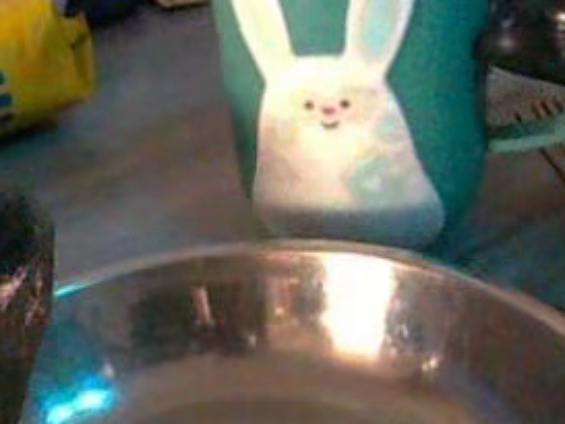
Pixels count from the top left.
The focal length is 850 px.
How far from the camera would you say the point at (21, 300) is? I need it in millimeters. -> 90 mm
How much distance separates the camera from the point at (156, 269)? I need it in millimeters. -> 209 mm
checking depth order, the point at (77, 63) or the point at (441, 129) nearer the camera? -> The point at (441, 129)
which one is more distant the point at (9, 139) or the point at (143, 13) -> The point at (143, 13)
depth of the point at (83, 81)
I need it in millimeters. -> 382 mm
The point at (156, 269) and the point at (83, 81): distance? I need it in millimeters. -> 197 mm
